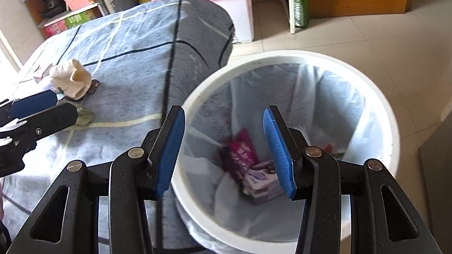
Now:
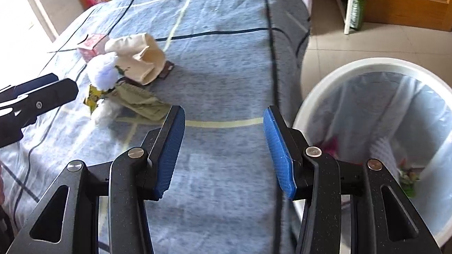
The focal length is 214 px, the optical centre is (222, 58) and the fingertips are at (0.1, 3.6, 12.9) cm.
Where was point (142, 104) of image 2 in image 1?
[76, 114]
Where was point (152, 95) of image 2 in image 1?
[80, 107]
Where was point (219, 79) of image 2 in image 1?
[127, 89]
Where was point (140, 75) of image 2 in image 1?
[73, 93]
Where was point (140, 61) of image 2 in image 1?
[73, 82]
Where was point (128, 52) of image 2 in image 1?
[66, 76]
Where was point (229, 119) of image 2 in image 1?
[131, 119]
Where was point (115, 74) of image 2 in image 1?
[57, 93]
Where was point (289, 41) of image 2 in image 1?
[194, 50]
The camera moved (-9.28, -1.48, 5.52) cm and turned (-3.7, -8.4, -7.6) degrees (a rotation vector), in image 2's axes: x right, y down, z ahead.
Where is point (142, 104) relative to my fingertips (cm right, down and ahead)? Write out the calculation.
In image 1: (76, 114)
Lens distortion: too large to triangulate
Depth by eye ≈ 22.6 cm
Right of the camera ≈ -9.1 cm
Down from the camera ≈ 5.2 cm
Offset = (right, down, depth) - fingertips = (-9.1, 5.2, 22.6) - (0.1, 3.6, 12.9) = (-9.2, 1.6, 9.7) cm
Between the fingers? no
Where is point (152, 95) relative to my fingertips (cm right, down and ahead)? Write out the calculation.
In image 1: (80, 107)
Lens distortion: too large to triangulate
Depth by eye ≈ 22.8 cm
Right of the camera ≈ -7.9 cm
Down from the camera ≈ 4.1 cm
Offset = (right, down, depth) - fingertips = (-7.9, 4.1, 22.8) - (0.1, 3.6, 12.9) = (-8.0, 0.5, 9.9) cm
Between the fingers? no
